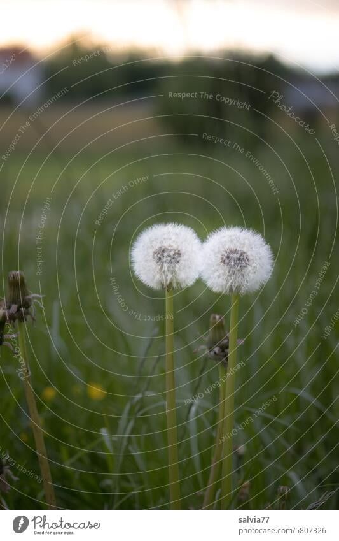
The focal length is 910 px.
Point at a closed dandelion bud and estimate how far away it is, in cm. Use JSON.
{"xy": [218, 340], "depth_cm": 57.6}
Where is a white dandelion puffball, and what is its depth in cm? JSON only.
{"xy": [235, 260], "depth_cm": 57.6}
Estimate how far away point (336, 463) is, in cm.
77.7
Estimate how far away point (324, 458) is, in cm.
77.6
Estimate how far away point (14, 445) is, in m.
0.771
